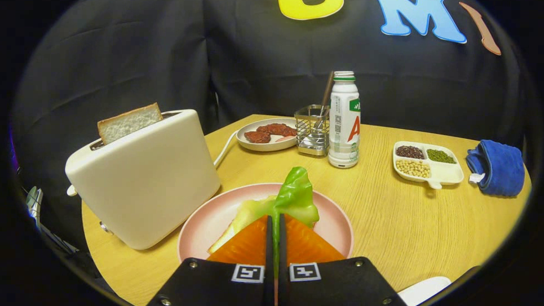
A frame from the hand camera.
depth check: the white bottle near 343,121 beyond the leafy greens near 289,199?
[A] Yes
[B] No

A

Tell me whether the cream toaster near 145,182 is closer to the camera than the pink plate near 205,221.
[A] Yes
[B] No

A

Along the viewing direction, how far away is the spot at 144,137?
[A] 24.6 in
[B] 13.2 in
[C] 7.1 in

C

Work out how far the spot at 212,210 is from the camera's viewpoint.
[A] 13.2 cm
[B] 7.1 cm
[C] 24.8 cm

C

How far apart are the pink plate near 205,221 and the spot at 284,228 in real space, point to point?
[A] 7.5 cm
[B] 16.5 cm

B

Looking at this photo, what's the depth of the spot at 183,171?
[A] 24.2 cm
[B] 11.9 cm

A

